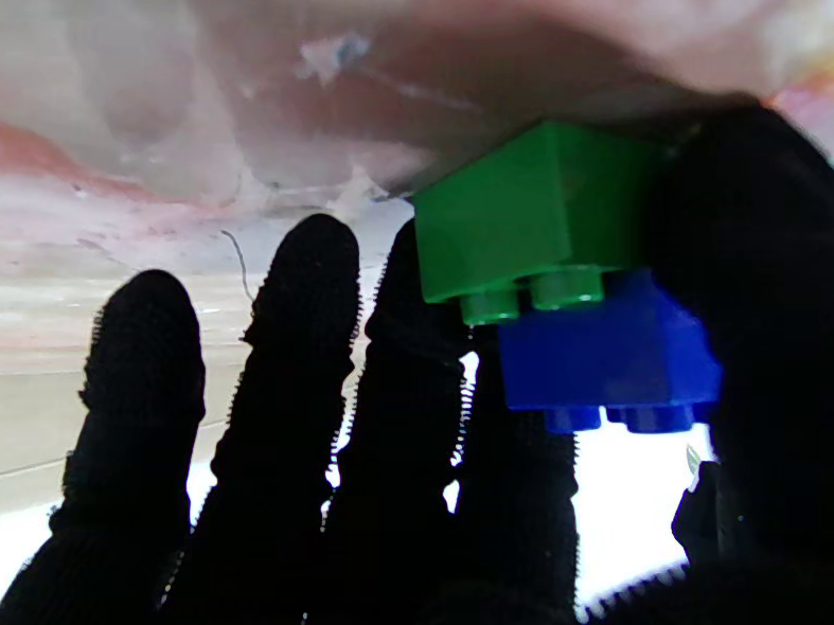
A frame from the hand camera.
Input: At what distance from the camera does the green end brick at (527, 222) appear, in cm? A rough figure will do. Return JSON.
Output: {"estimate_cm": 8}
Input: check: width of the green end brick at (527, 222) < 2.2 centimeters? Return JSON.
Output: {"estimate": false}
